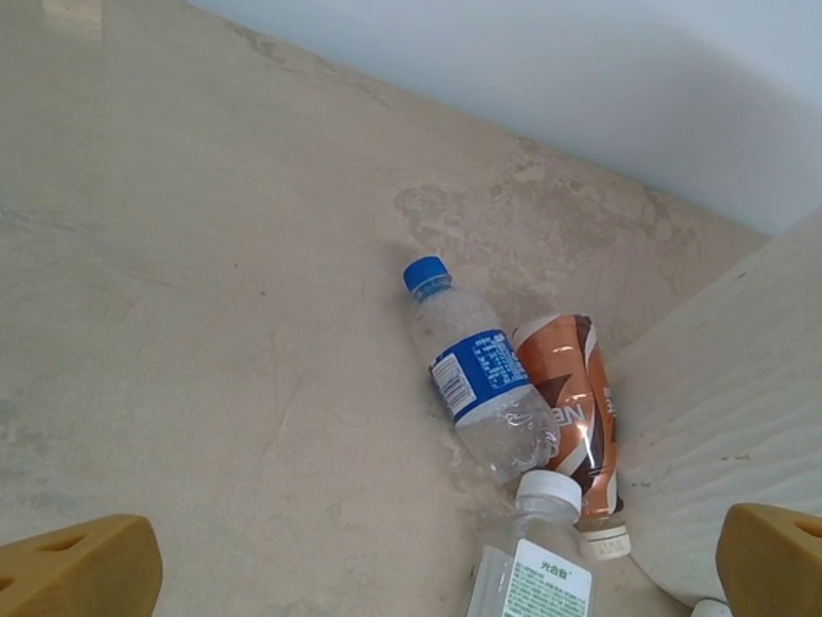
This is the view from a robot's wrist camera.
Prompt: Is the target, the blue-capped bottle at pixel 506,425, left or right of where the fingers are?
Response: right

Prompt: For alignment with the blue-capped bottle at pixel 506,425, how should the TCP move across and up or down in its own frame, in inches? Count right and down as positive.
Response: (1.7, 5.0)

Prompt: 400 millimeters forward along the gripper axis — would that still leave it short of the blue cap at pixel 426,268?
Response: no

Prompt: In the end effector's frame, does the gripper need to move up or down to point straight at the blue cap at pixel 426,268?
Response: down

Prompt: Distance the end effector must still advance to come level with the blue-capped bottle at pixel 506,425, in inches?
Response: 8.1

